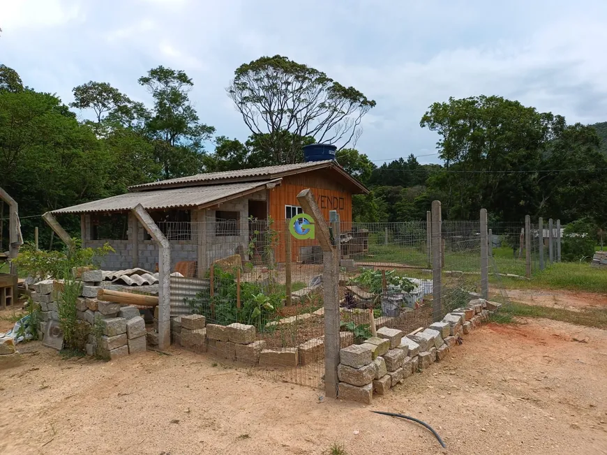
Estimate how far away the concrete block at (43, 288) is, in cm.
605.9
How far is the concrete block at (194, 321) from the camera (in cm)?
556.6
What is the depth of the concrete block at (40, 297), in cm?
613.9
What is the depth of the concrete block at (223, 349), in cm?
514.5
